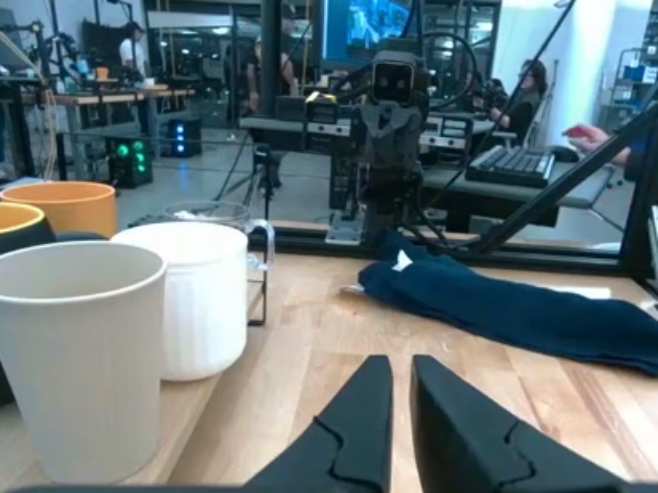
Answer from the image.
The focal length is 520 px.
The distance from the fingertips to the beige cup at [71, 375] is 6.9 inches.
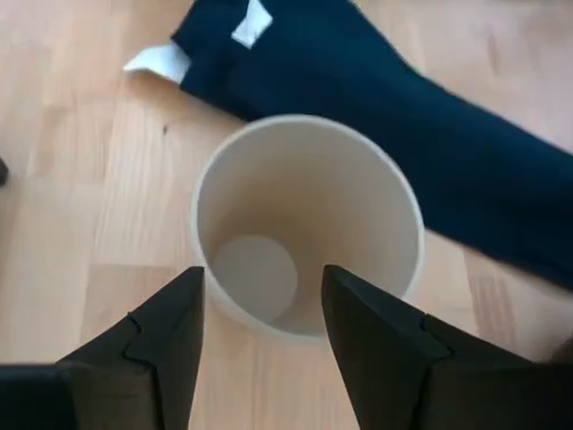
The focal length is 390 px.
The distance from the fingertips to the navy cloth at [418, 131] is 7.5 inches.
